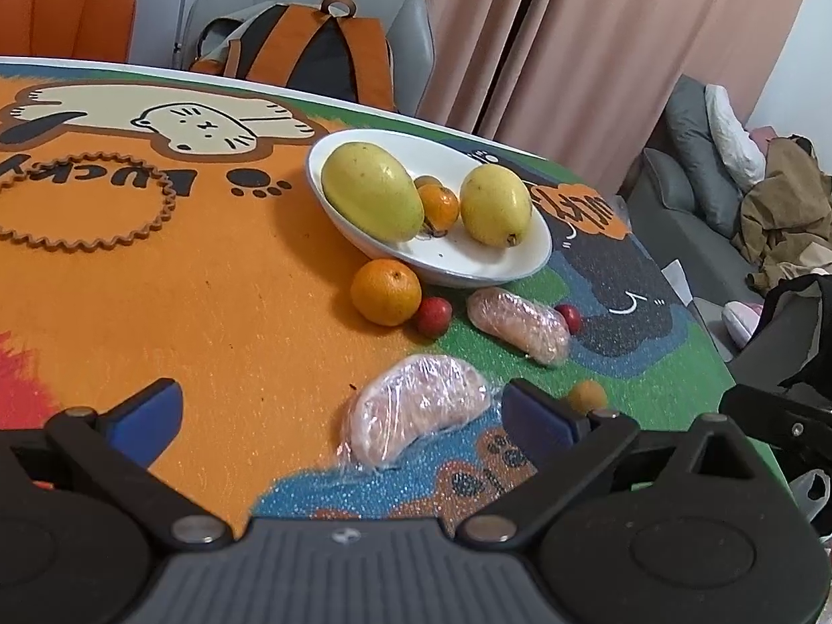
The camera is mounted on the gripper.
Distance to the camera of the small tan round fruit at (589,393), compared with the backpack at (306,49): closer.
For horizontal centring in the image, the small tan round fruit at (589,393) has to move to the left.
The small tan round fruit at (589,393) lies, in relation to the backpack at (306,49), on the right side of it in the image.
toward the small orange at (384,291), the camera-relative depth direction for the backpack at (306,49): closer
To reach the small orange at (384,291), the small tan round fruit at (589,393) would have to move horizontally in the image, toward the left.
